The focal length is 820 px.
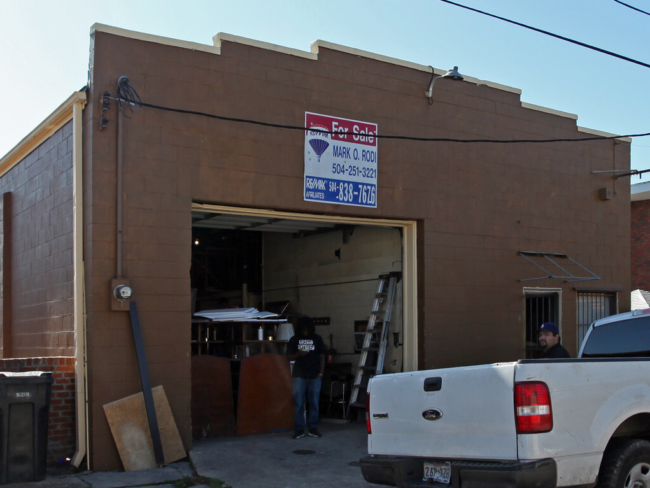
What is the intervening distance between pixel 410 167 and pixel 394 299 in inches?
86.8

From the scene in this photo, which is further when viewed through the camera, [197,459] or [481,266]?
[481,266]

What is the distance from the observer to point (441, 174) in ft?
43.4

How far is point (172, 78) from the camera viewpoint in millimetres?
10432

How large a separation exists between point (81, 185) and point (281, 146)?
2.84 meters

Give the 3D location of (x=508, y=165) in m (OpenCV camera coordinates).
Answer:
(3.12, -1.35, 14.31)

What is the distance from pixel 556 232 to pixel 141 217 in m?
8.05

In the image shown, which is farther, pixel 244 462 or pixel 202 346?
pixel 202 346

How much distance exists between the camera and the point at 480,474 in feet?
18.3

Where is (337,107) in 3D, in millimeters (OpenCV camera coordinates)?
(174, -1989, 12022)

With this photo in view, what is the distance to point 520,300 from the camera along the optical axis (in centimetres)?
1409

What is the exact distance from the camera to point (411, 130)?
42.3 ft

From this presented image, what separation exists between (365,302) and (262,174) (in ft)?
12.9

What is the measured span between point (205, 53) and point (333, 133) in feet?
7.31

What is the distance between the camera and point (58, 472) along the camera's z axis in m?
9.30

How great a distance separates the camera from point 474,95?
1389 centimetres

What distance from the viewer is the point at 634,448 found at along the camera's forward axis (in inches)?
235

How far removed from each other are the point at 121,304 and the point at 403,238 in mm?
5134

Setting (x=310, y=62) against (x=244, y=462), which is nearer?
(x=244, y=462)

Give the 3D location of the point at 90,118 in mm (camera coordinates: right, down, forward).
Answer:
(-2851, -1527, 9818)

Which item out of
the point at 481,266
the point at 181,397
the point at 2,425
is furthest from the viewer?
the point at 481,266

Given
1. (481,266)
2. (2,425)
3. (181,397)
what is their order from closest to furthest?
(2,425), (181,397), (481,266)

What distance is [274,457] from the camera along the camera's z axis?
1005cm
